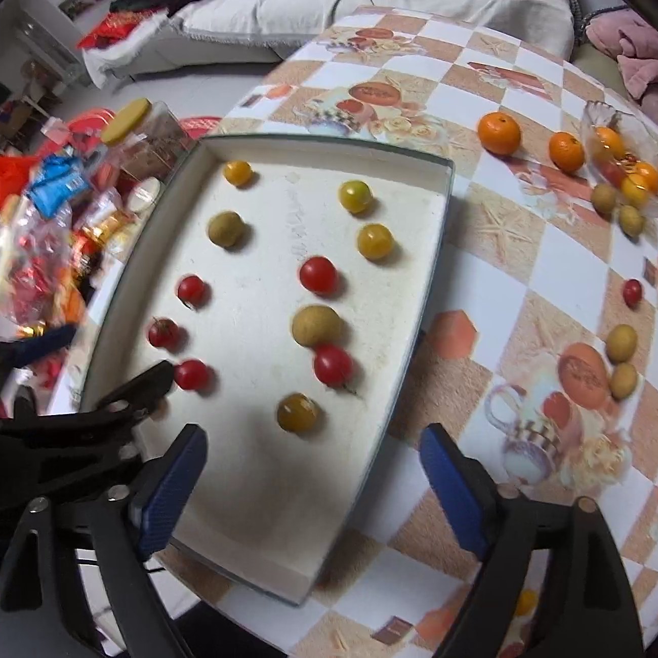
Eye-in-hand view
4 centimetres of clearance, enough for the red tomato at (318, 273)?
Yes.
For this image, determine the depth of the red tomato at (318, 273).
17.7 centimetres.
